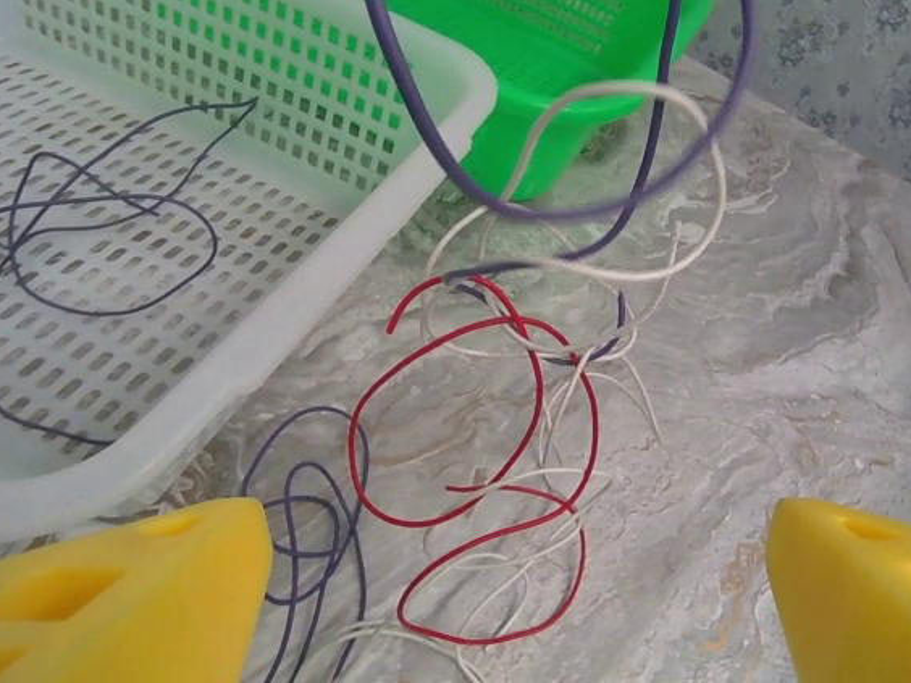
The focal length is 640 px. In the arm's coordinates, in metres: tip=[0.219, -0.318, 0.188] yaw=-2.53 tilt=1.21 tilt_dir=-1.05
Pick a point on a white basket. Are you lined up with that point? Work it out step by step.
White basket: at (125, 13)
Going straight down, the gripper lands: below the picture
Gap right in the picture ~ -0.199 m
Gap up in the picture ~ 0.315 m
Picture right, in the arm's axes = (cos(yaw), sin(yaw)) = (cos(-2.53), sin(-2.53)) = (-0.819, -0.574)
Picture up, in the arm's axes = (-sin(yaw), cos(yaw)) = (0.574, -0.819)
Move = gap right * picture right + gap up * picture up = -0.199 * (-0.819, -0.574) + 0.315 * (0.574, -0.819) = (0.344, -0.144) m
Target = tip + move = (0.219, -0.318) + (0.344, -0.144) = (0.563, -0.462) m
Distance to move = sqrt(0.344**2 + (-0.144)**2) = 0.373 m
Lined up (within 0.02 m)? 0.373 >= 0.02, so no
